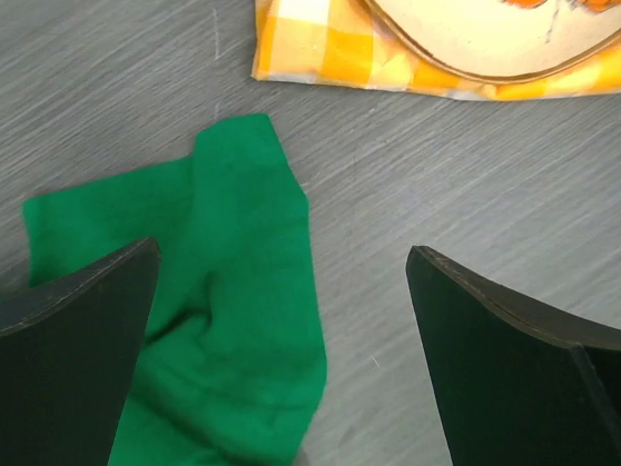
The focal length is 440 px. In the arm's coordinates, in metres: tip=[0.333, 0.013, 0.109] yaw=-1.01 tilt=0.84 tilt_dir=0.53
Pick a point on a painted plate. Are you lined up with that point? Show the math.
Painted plate: pixel (495, 9)
Where the gripper would land if lowered vertically: (277, 231)
Gap right in the picture: about 0.116 m
Gap up in the picture: about 0.121 m
Picture right, in the arm's axes = (cos(yaw), sin(yaw)) = (cos(-1.01), sin(-1.01)) = (0.532, -0.847)
Picture up, in the arm's axes = (-sin(yaw), cos(yaw)) = (0.847, 0.532)
Move = gap right * picture right + gap up * picture up = 0.116 * (0.532, -0.847) + 0.121 * (0.847, 0.532) = (0.164, -0.034) m
New position = tip + move = (0.333, 0.013) + (0.164, -0.034) = (0.497, -0.021) m
Length of the move = sqrt(0.164^2 + (-0.034)^2) = 0.167 m
Lined up (within 0.02 m)? 0.167 >= 0.02, so no
